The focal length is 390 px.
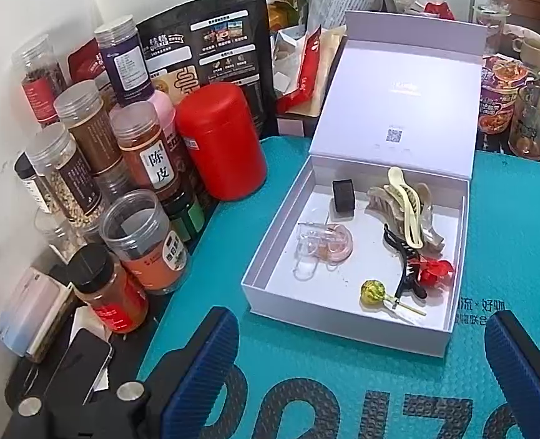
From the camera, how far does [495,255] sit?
420mm

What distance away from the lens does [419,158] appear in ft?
1.535

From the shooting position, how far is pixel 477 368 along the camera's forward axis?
336 millimetres

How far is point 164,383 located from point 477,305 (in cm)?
40.0

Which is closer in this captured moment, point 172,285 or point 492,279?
point 492,279

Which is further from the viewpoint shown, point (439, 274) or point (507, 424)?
point (439, 274)

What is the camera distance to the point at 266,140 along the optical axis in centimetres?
64.6

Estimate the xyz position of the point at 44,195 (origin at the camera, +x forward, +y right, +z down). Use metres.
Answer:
(0.453, -0.310, -0.028)

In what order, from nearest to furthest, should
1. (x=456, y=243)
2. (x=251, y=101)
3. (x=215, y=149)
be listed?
(x=456, y=243) → (x=215, y=149) → (x=251, y=101)

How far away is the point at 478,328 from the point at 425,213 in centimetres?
15.6

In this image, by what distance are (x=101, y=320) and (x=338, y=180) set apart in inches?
14.69

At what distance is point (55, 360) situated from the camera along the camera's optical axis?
1.456ft

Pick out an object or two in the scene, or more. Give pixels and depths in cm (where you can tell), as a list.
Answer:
- pale lilac gift box (354, 324): 36.7 cm
- clear pink clip (326, 246)
- red canister (223, 140): 50.2 cm
- small black cube (343, 197): 48.9 cm
- black clip (409, 261): 41.6 cm
- yellow-green lollipop (374, 290): 40.1 cm

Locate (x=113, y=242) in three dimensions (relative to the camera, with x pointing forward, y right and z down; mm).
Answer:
(416, -182, 27)

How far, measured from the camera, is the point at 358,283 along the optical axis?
1.437 feet

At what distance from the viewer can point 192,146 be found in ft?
1.684

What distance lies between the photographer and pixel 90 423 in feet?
0.244

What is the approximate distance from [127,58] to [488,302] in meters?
0.543
